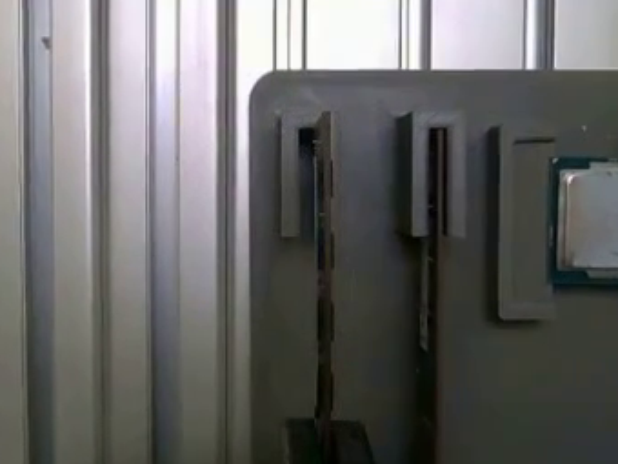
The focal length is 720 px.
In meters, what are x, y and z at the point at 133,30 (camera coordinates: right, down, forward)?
(-0.054, -0.063, 0.219)

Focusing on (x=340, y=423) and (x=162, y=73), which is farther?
(x=162, y=73)

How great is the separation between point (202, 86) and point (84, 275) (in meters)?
0.069

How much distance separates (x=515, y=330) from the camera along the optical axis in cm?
22.3

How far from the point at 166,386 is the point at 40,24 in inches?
4.71

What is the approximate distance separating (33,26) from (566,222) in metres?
0.171

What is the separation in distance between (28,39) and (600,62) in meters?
0.178

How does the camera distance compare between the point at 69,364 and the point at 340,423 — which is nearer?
the point at 340,423

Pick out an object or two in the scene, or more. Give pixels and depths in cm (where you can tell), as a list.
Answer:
- square silver processor [611,217]: 21.2 cm
- ram [320,248]

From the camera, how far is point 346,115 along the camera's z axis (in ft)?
0.707

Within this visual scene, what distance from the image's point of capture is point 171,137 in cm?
22.1

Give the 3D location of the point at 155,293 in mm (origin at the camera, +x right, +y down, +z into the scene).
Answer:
(-49, 19, 224)

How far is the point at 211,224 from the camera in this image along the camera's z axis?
8.79 inches

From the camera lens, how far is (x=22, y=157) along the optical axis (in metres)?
0.219

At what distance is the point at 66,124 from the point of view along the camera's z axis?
219mm

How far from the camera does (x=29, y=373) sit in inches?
8.78

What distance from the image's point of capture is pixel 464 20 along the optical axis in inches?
8.83

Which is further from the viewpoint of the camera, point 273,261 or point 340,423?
point 273,261
